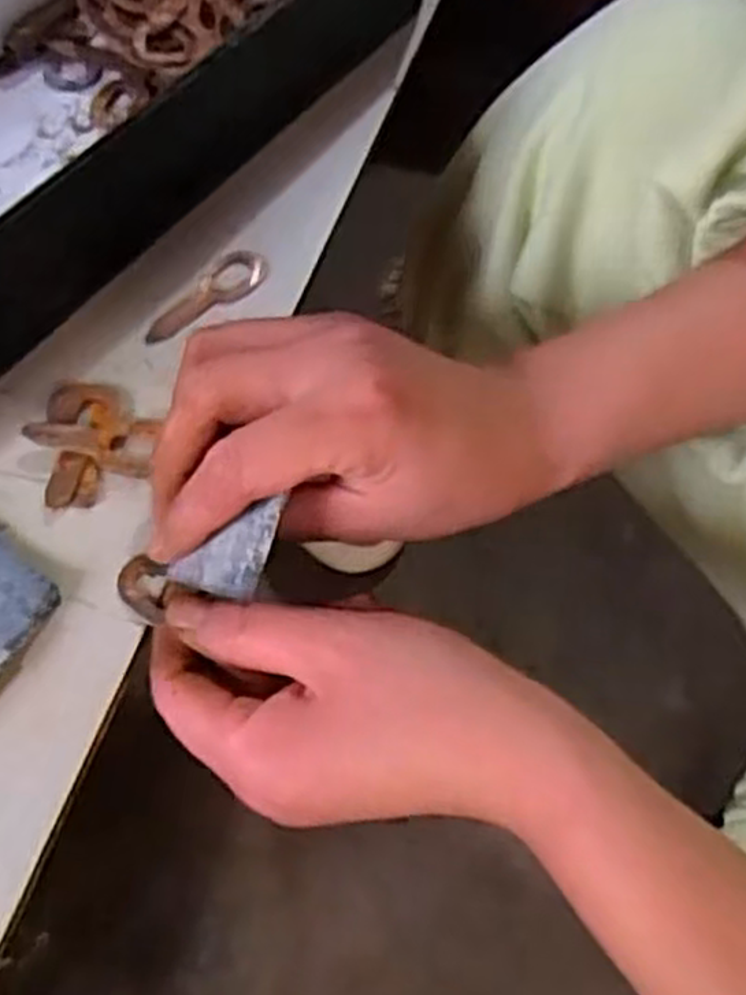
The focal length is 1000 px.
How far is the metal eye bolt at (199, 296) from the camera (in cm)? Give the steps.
Endpoints: (144, 338), (263, 258)
Physical size ≈ 5.5 cm
Apparent size = √((263 - 144)² + (338 - 258)²) = 143 px
Distance from the camera = focal length × physical size / apparent size = 1000 × 5.5 / 143 = 38.5 cm
